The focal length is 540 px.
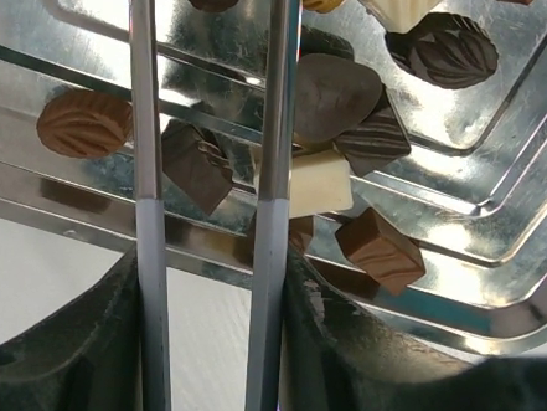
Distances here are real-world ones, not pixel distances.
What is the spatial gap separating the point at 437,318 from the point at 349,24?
0.475 feet

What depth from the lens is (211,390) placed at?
0.289 meters

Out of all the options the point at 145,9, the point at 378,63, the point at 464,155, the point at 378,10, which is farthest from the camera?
the point at 464,155

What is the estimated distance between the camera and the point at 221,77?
19.9 centimetres

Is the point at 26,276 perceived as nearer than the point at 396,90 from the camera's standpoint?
No

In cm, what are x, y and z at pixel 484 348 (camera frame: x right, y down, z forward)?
(9.9, 6.8, 26.9)

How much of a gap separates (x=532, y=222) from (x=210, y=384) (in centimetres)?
17.5

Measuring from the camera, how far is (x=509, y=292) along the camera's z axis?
267 mm

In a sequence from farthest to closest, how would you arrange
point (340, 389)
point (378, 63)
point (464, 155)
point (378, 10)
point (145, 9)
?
point (464, 155)
point (378, 63)
point (378, 10)
point (145, 9)
point (340, 389)

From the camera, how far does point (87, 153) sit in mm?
192

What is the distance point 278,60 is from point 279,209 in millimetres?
31

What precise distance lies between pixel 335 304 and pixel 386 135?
0.113 m

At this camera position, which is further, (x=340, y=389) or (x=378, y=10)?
(x=378, y=10)

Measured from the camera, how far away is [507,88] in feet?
0.693

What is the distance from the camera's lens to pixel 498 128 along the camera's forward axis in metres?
0.220

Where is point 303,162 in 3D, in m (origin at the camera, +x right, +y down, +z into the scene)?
(0.011, -0.017, 0.206)

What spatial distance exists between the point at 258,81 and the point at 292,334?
0.392 ft

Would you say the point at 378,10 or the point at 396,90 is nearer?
the point at 378,10

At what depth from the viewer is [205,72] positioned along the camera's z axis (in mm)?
197

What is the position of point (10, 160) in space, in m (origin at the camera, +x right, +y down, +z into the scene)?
(-0.108, -0.018, 0.209)

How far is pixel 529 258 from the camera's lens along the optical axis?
257mm

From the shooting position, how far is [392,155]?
20.3 cm

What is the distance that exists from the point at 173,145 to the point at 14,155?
0.070 metres
